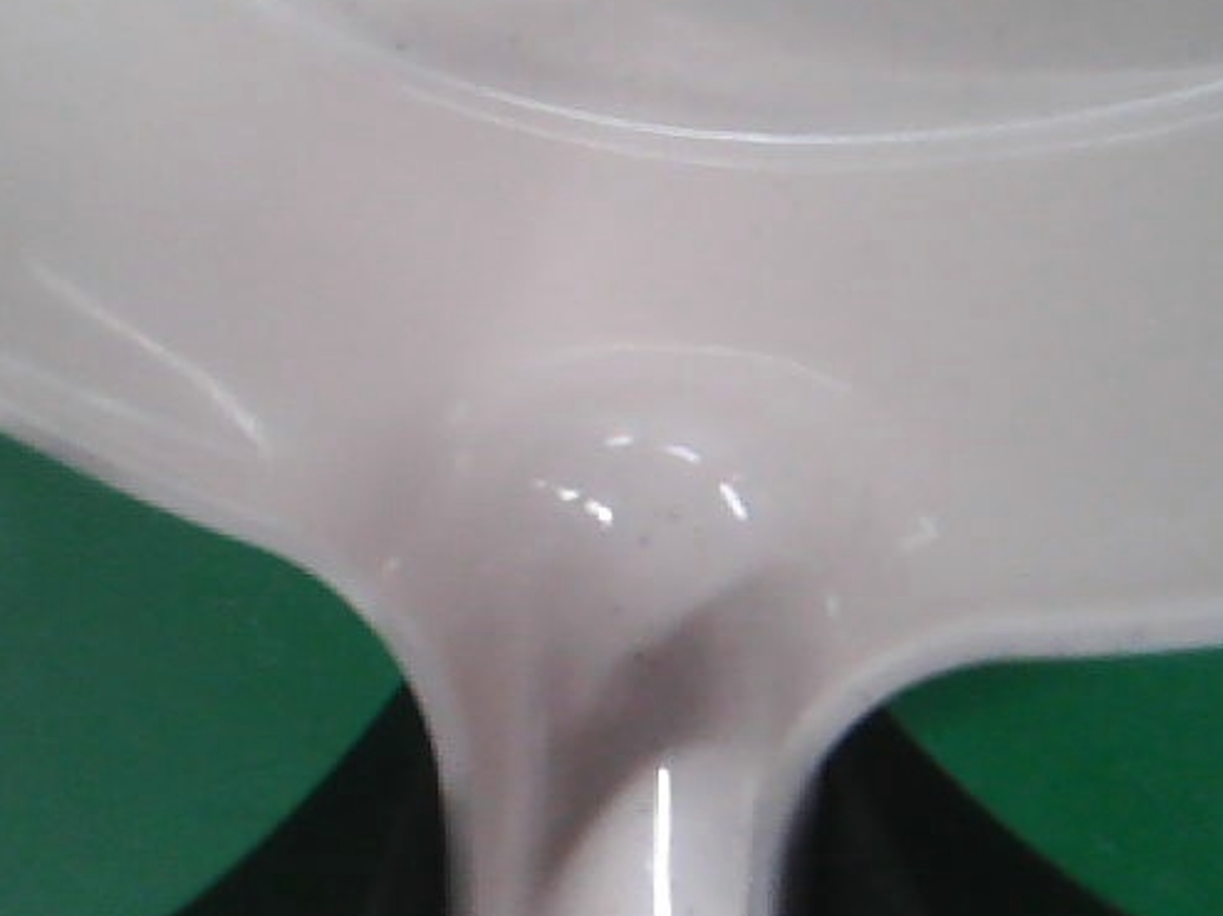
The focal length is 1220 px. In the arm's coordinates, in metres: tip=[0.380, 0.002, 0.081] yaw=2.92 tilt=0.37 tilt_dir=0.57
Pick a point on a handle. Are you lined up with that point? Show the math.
Handle: at (607, 877)
Where the gripper would land: (623, 728)
Offset right in the image: about 0.004 m
Offset up in the image: about 0.002 m
Image right, in the arm's axes = (cos(yaw), sin(yaw)) = (cos(2.92), sin(2.92)) = (-0.976, 0.220)
Image up, in the arm's axes = (-sin(yaw), cos(yaw)) = (-0.220, -0.976)
Move = offset right * image right + offset up * image up = 0.004 * (-0.976, 0.220) + 0.002 * (-0.220, -0.976) = (-0.004, -0.001) m
New position = tip + move = (0.380, 0.002) + (-0.004, -0.001) = (0.376, 0.001) m
Distance to move = sqrt((-0.004)^2 + (-0.001)^2) = 0.004 m
Lined up (within 0.02 m)? 0.004 < 0.02, so yes
